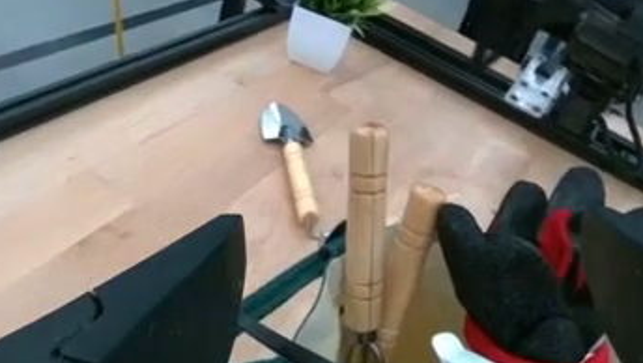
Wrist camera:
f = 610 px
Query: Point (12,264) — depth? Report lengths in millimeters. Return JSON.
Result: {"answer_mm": 385}
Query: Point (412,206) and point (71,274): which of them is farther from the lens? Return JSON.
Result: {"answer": "point (71,274)"}
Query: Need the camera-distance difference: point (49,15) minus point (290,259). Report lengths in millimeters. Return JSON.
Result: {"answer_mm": 1747}
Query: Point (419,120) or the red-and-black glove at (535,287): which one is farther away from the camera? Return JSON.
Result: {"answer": "point (419,120)"}
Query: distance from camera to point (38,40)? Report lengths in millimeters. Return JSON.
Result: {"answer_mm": 2068}
